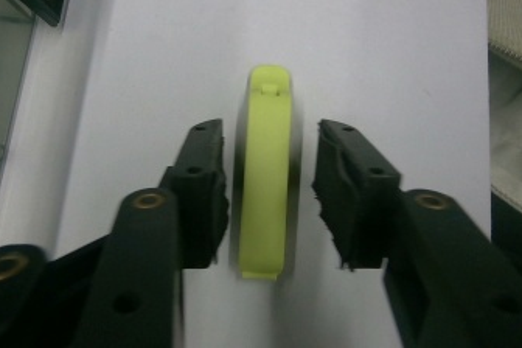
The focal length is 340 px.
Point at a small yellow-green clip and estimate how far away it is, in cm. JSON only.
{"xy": [269, 95], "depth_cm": 9.3}
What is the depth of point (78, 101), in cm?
11.2
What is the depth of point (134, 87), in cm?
11.3
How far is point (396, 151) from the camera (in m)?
0.11
